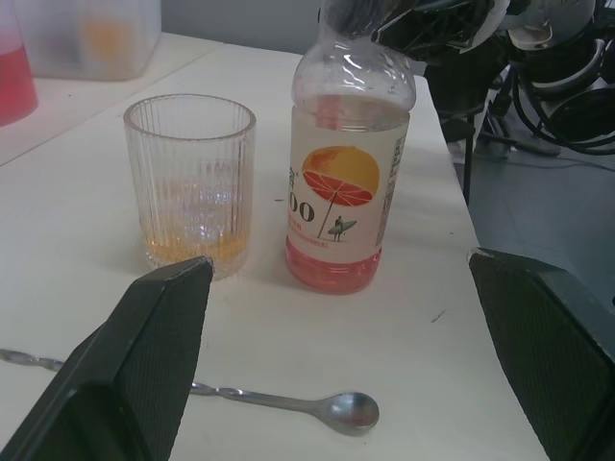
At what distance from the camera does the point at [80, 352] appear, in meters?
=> 0.060 meters
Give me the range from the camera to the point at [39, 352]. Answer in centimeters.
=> 18.5 centimeters
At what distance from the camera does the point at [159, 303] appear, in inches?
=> 2.7 inches
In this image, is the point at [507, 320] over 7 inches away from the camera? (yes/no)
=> No
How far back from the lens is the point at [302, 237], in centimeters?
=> 22.4 centimeters
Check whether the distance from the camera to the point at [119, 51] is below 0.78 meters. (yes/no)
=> Yes
